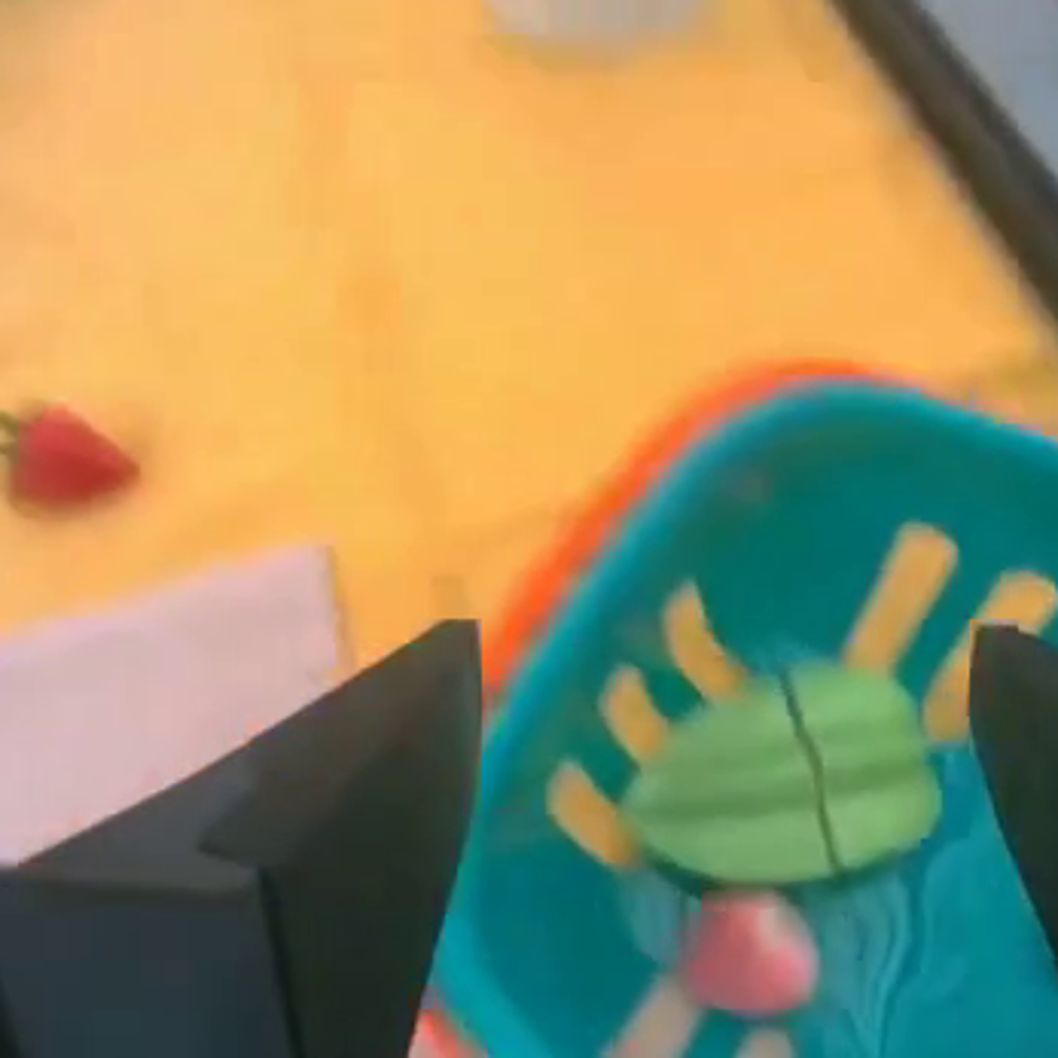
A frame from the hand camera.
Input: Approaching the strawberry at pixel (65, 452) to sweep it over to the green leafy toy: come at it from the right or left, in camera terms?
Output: Left
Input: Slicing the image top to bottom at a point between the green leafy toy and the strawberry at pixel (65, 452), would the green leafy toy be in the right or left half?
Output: Right
